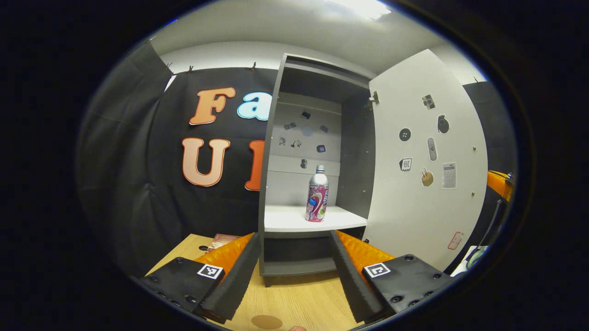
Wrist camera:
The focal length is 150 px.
The extra depth of point (258, 117) over point (281, 89) is 18.7 centimetres.
The distance from the camera to the cabinet shelf seen at (295, 219) comes out to 42.5 centimetres.
The z-distance from the camera to the bottle seen at (317, 194) is 41.7 centimetres.
Point (268, 202) is at a depth of 62.6 centimetres.
The distance from the camera to point (378, 222) is 35.8 centimetres.
From the camera's viewpoint, the closer of point (283, 203) and point (299, 75) is point (299, 75).
The estimated depth of point (228, 144) from the camera is 73.9 centimetres.
The segment joining the cabinet shelf seen at (295, 219) and the bottle seen at (317, 194) has a length of 11.2 centimetres.
